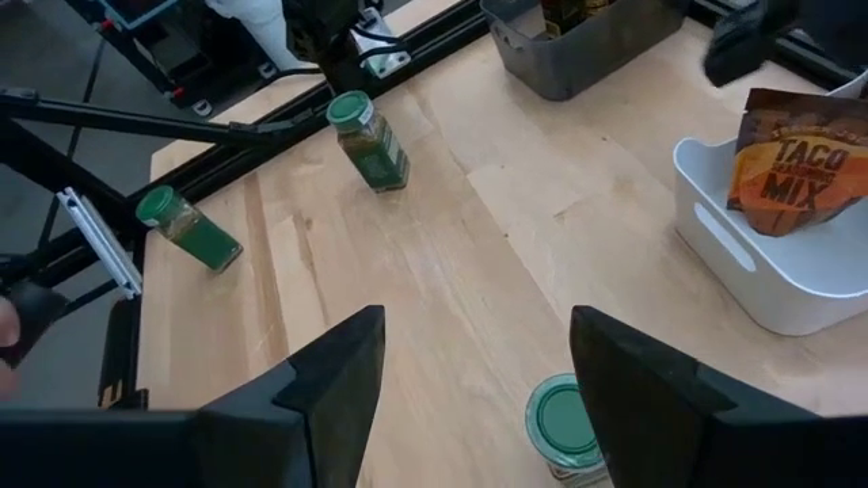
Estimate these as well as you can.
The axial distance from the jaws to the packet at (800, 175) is 17.6 cm.
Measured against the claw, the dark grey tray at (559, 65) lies right.
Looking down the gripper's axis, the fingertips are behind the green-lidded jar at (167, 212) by 32.9 cm.
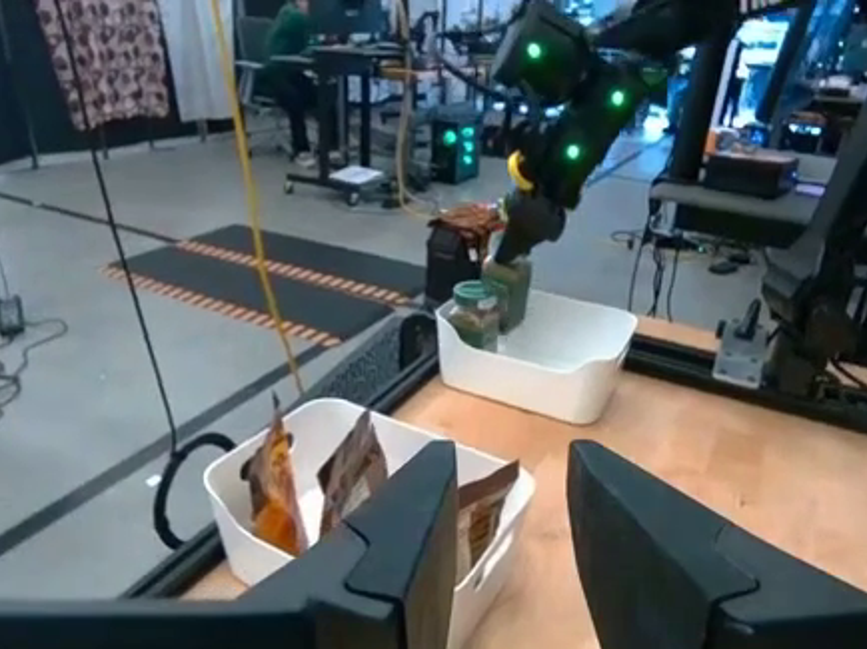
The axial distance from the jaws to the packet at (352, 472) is 24.4 cm.
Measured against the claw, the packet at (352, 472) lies left.
